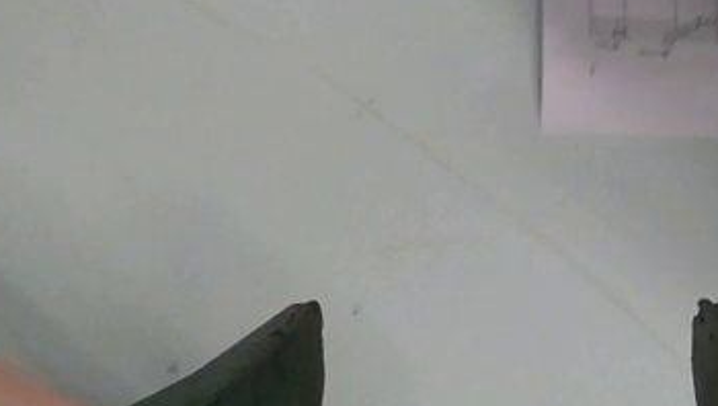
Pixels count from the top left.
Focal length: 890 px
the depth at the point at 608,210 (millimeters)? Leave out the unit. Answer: 303
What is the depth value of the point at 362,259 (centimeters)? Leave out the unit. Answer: 30.3
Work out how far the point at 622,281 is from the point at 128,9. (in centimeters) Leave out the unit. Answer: 19.0
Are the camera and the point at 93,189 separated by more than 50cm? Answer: nope
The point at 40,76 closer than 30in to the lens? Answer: yep
